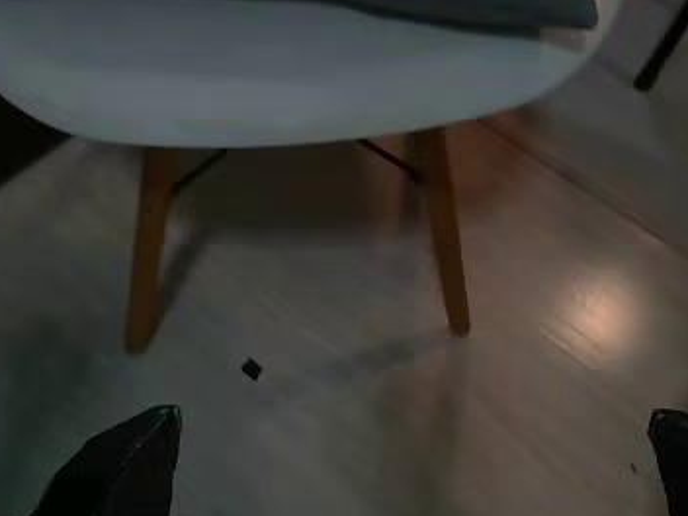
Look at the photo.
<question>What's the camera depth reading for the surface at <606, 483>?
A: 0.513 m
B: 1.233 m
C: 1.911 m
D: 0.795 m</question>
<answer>D: 0.795 m</answer>
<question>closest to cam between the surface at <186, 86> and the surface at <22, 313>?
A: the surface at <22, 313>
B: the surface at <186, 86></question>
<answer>B: the surface at <186, 86></answer>
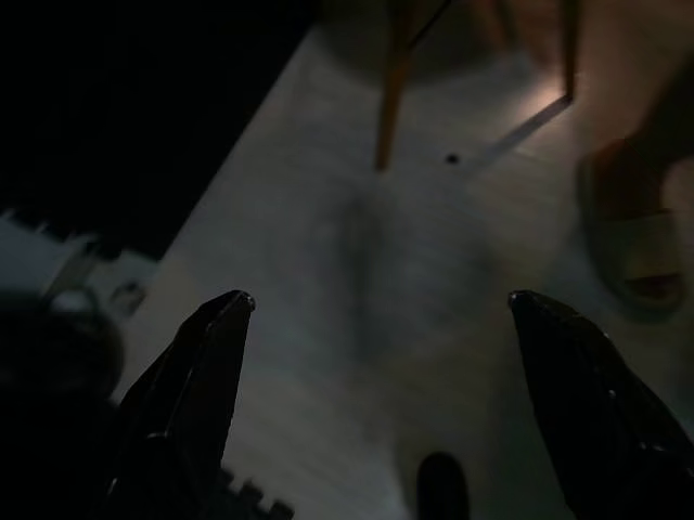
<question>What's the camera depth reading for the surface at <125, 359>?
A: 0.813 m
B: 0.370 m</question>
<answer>A: 0.813 m</answer>
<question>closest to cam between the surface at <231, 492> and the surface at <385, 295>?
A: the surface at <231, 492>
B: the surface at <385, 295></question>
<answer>A: the surface at <231, 492></answer>
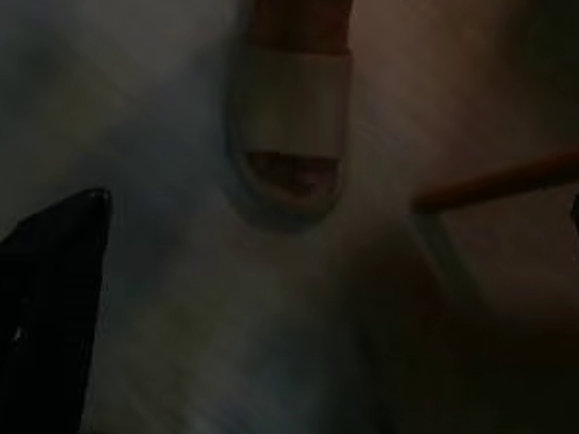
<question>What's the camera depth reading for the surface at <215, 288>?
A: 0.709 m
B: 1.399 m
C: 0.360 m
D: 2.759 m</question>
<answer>A: 0.709 m</answer>
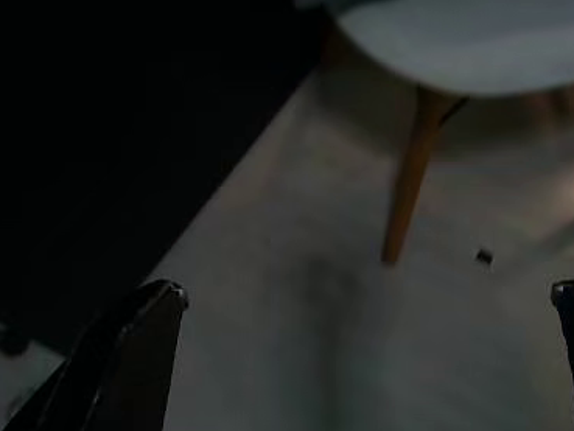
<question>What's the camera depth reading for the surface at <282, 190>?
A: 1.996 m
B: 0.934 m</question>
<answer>B: 0.934 m</answer>
